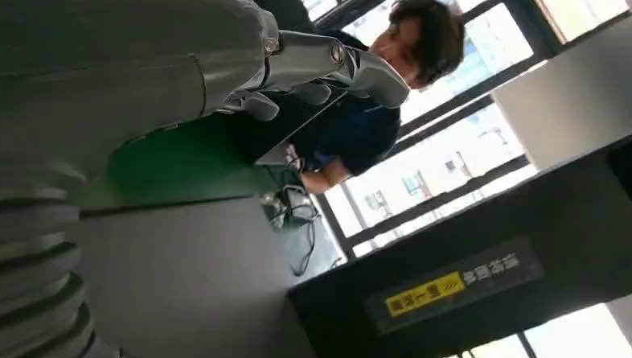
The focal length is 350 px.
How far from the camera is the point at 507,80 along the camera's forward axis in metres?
2.416

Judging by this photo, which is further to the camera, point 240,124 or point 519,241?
point 240,124

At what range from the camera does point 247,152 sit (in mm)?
597

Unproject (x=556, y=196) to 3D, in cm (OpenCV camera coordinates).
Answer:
(24.8, 1.8, 34.8)

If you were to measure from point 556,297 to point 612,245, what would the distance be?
0.073m

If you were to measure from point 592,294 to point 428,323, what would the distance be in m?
0.164

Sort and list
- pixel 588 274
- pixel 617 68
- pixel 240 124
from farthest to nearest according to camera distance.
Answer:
1. pixel 617 68
2. pixel 240 124
3. pixel 588 274

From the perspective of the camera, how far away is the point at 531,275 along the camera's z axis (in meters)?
0.351

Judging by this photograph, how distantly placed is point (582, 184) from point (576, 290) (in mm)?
107

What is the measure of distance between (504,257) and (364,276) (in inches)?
6.05

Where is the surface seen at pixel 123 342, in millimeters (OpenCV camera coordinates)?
(-131, 111, 233)

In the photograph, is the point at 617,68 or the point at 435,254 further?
the point at 617,68

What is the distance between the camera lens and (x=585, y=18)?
7.402 feet

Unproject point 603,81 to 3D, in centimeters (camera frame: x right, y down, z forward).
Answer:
(187.7, -63.6, 219.8)

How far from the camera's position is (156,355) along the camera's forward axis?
24.9 cm

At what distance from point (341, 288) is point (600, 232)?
0.909 feet

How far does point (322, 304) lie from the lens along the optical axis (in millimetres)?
423

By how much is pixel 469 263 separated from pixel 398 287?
83 mm

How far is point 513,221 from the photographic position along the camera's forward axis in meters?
0.360

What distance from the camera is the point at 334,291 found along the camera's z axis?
0.418m

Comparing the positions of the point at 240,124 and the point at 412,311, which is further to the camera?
the point at 240,124

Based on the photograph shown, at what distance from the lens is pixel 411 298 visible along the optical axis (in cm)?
38.9

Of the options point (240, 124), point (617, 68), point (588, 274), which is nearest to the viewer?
point (588, 274)
